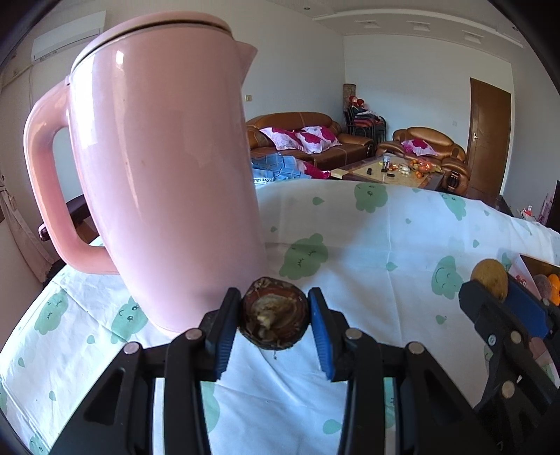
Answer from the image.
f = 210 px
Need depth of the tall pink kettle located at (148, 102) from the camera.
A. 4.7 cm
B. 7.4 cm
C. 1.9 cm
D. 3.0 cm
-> B
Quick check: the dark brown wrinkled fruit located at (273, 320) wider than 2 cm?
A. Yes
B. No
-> A
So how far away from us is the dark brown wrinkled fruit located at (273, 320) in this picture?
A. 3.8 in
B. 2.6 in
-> A
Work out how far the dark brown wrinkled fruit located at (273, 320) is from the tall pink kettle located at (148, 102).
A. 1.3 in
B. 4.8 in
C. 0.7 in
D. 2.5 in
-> B
